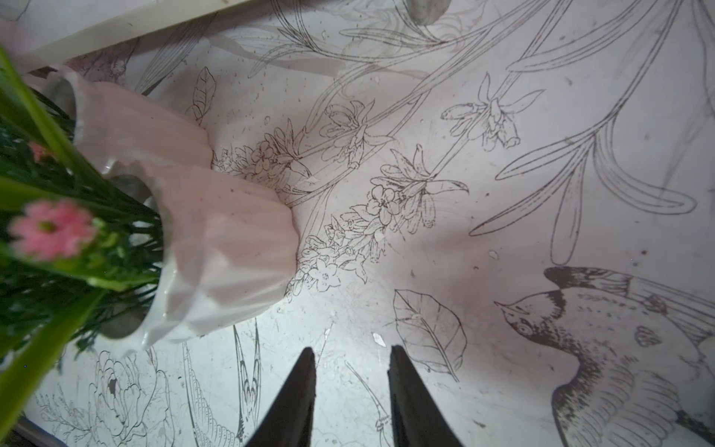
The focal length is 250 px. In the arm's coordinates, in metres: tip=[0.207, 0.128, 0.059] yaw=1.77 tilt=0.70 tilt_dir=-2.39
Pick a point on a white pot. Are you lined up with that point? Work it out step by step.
White pot: pixel (227, 221)
Going straight down, the gripper lands at: (390, 325)
Error right in the picture ≈ -0.065 m
Error up in the picture ≈ 0.053 m
Picture right, in the arm's axes = (cos(yaw), sin(yaw)) = (cos(1.77), sin(1.77)) = (-0.198, 0.980)
Picture up, in the arm's axes = (-sin(yaw), cos(yaw)) = (-0.980, -0.198)
Move = error right × picture right + error up × picture up = -0.065 × (-0.198, 0.980) + 0.053 × (-0.980, -0.198) = (-0.039, -0.074) m
Target = tip + move = (0.207, 0.128) + (-0.039, -0.074) = (0.168, 0.054) m
Length of the move = √((-0.039)² + (-0.074)²) = 0.084 m
Lined up (within 0.02 m)? 0.084 ≥ 0.02, so no
